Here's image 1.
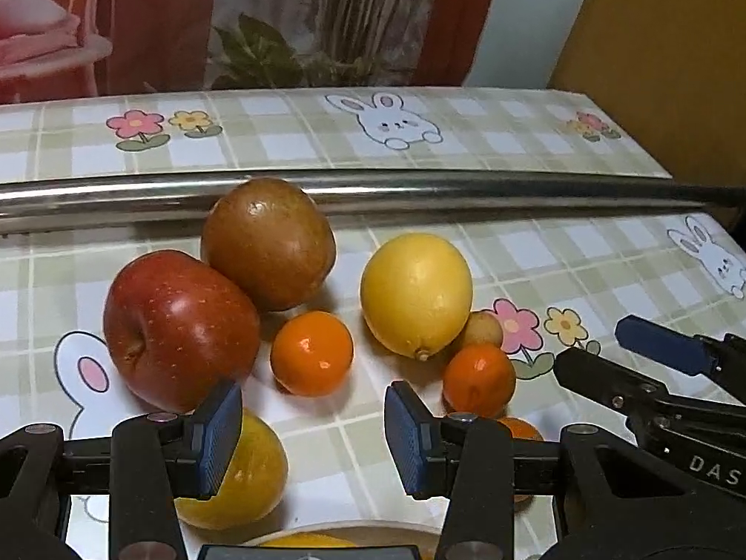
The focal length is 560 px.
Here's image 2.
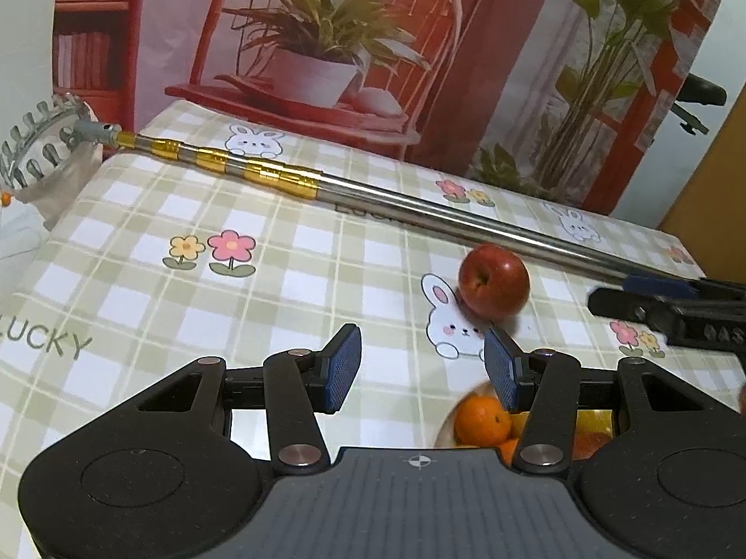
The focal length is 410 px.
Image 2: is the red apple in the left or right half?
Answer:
right
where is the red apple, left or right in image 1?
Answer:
left
